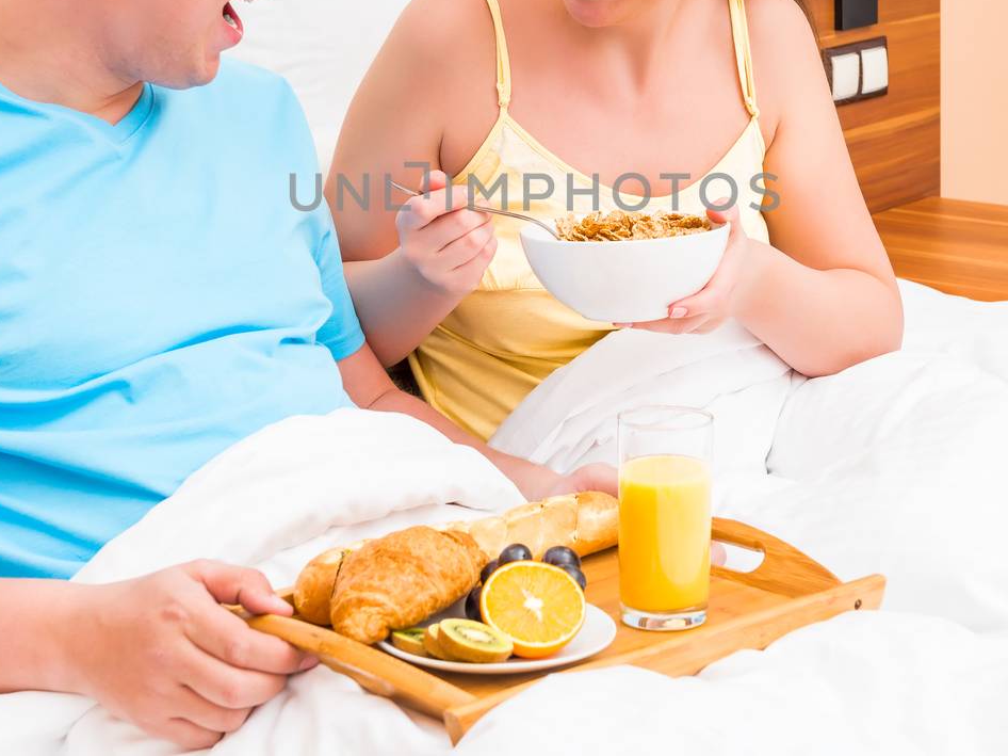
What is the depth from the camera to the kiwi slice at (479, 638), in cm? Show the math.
Opposite edges: (435, 636), (514, 647)
True size parallel to the image plane ≈ 4.7 cm
Size in pixels = √((514 − 435)² + (647 − 636)²) = 80 px
Focal length ≈ 1630 px
Depth = focal length × true size ÷ size in pixels = 1630 × 4.7 ÷ 80 = 95.8 cm
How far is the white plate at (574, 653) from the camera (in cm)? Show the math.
Opposite edges: (400, 659), (614, 620)
True size parallel to the image plane ≈ 13.4 cm
Size in pixels = √((614 − 400)² + (659 − 620)²) = 218 px
Depth = focal length × true size ÷ size in pixels = 1630 × 13.4 ÷ 218 = 100.2 cm
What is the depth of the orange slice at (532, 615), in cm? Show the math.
Opposite edges: (479, 610), (586, 610)
True size parallel to the image plane ≈ 6.5 cm
Size in pixels = 586 − 479 = 107 px
Depth = focal length × true size ÷ size in pixels = 1630 × 6.5 ÷ 107 = 99.0 cm
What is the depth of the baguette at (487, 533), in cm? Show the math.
Opposite edges: (284, 597), (616, 510)
True size parallel to the image plane ≈ 24.2 cm
Size in pixels = √((616 − 284)² + (597 − 510)²) = 343 px
Depth = focal length × true size ÷ size in pixels = 1630 × 24.2 ÷ 343 = 115.0 cm
